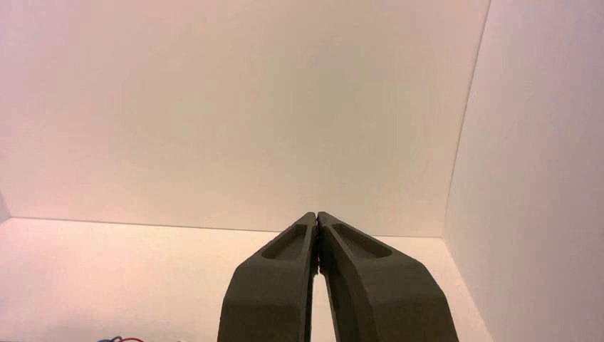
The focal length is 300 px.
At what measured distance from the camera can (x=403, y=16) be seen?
0.54 metres

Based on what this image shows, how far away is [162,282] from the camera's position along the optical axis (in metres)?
0.59

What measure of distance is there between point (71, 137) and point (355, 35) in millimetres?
668

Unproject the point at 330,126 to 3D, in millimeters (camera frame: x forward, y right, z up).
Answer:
(626, 64, 94)

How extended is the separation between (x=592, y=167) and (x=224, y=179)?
0.61 meters

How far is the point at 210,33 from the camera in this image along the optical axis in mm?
576

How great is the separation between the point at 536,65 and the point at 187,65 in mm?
585

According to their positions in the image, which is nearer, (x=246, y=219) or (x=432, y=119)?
(x=432, y=119)

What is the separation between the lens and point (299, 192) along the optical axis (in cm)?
69.2

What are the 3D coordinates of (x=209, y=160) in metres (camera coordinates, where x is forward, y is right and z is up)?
(0.681, -0.202, 0.025)

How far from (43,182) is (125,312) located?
0.46 meters

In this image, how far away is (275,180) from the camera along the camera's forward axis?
685 millimetres

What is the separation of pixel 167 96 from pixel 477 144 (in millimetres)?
620

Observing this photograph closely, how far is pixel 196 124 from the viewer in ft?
2.13

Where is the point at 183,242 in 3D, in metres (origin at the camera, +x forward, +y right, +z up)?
(0.704, -0.271, -0.165)

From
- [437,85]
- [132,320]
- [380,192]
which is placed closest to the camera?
[132,320]

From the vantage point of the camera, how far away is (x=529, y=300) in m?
0.42

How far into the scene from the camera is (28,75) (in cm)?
64.4

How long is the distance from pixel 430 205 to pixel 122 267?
68.1cm

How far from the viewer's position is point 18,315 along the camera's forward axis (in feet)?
1.75

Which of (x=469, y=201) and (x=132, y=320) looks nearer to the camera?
(x=132, y=320)

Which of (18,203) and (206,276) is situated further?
(18,203)

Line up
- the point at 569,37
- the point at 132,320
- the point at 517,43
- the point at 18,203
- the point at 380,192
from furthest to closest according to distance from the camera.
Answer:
the point at 18,203 > the point at 380,192 > the point at 132,320 > the point at 517,43 > the point at 569,37
